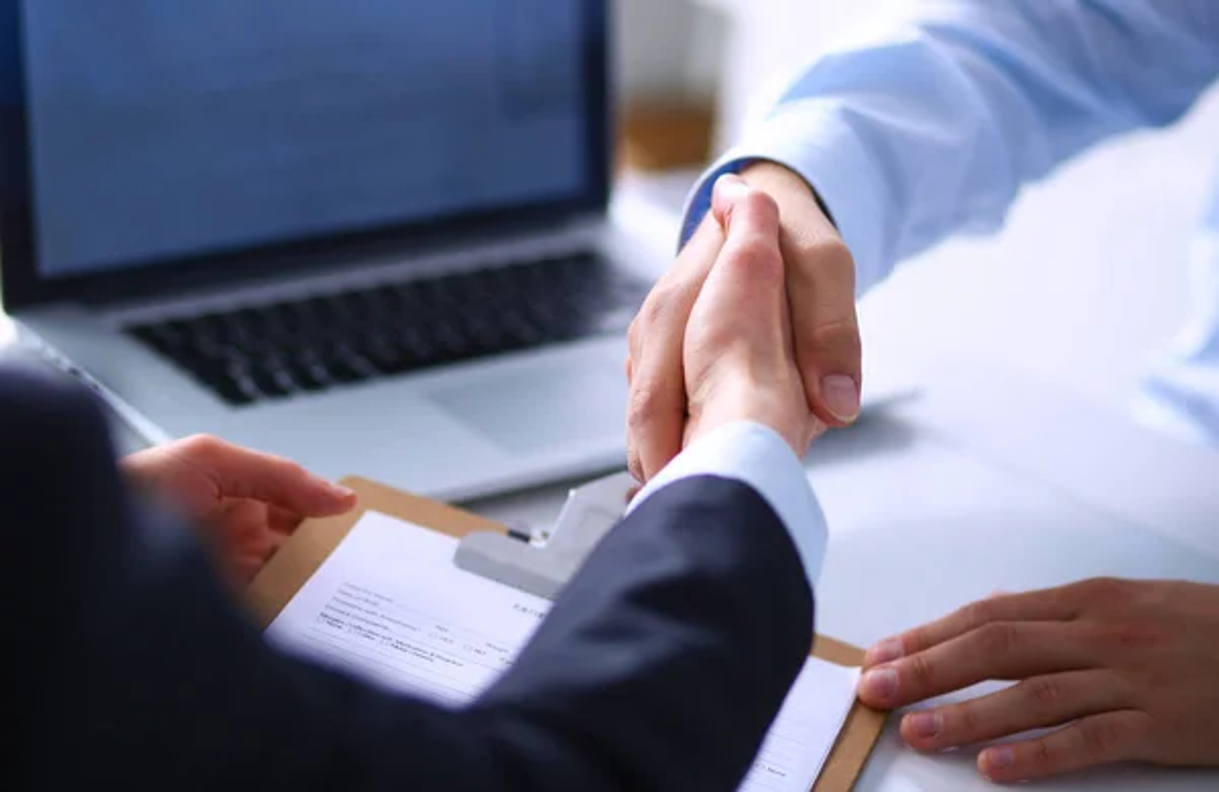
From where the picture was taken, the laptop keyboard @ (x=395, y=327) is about 111 centimeters away.
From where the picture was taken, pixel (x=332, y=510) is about 91 centimeters away.
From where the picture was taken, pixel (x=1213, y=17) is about 118 centimeters away.
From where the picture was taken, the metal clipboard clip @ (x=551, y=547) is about 90 centimeters away.
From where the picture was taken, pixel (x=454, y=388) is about 106 centimeters away.
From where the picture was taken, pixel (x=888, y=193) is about 104 centimeters away.
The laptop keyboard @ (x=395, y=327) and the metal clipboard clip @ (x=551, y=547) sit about 25 centimeters from each other.
